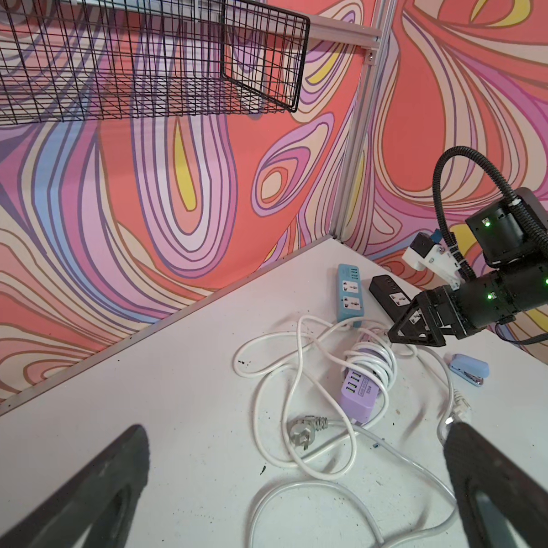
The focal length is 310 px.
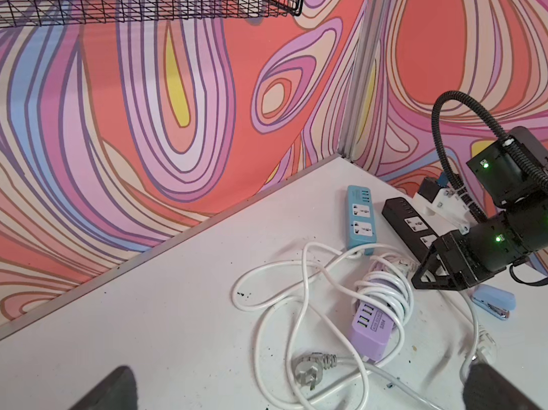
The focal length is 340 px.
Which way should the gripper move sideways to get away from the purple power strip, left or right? left
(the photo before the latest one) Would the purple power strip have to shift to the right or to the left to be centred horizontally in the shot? left
